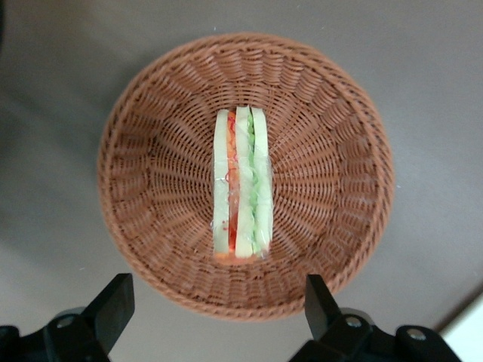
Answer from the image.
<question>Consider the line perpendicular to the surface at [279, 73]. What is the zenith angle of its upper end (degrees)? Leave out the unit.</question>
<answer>62</answer>
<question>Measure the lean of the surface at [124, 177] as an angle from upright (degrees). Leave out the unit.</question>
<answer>32</answer>
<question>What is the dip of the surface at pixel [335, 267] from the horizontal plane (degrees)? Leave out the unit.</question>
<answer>68</answer>
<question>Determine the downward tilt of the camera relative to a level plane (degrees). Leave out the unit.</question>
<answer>77</answer>
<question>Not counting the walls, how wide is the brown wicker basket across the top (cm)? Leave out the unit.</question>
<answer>27.4</answer>
